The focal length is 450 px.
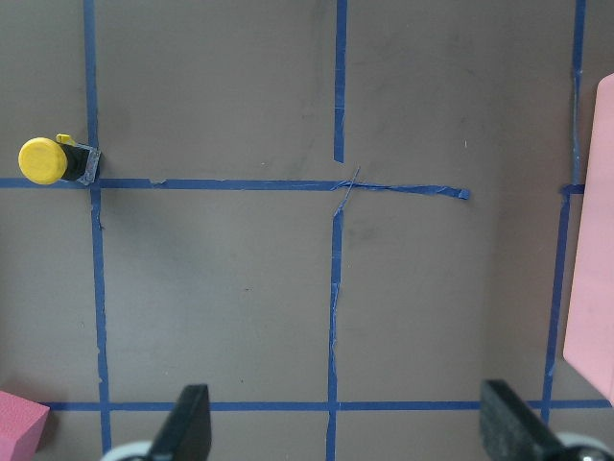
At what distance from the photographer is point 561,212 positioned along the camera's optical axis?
0.46 meters

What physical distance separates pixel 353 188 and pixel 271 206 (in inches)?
3.36

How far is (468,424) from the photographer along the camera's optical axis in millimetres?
488

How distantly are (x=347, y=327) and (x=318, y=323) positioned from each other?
0.101ft

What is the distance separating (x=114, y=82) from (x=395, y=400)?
43.4 cm

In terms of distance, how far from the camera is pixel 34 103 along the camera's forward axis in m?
0.43

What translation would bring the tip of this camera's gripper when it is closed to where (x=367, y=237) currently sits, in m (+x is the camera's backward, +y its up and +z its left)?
(-0.297, 0.052, -0.049)

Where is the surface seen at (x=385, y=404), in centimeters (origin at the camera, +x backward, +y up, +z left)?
(-48.3, -18.7, -8.3)

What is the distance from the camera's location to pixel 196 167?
443mm

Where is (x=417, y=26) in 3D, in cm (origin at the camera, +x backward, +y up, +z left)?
(-43.0, 19.9, -10.6)

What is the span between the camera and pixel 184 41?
427 millimetres

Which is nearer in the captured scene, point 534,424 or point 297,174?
point 534,424

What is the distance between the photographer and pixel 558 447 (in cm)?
11.0

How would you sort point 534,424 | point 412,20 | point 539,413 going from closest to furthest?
point 534,424 < point 412,20 < point 539,413

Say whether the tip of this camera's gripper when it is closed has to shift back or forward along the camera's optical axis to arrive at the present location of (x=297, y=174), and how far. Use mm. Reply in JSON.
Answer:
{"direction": "forward", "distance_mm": 286}

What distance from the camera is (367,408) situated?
0.48 metres

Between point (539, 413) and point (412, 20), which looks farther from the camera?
point (539, 413)

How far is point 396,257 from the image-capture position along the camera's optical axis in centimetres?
46.1

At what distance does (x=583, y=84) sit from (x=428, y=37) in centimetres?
16.3

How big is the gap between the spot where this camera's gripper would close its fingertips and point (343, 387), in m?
0.34

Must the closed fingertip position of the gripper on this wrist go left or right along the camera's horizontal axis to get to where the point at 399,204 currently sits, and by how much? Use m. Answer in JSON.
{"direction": "right", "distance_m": 0.081}

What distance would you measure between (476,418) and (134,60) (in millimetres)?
512

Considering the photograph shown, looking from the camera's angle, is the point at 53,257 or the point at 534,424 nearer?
the point at 534,424

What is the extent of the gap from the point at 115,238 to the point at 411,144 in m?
0.31

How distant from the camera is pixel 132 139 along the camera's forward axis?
0.44m

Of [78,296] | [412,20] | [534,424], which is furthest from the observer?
[78,296]

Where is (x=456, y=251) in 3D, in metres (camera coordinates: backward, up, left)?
(-0.461, -0.020, -0.153)
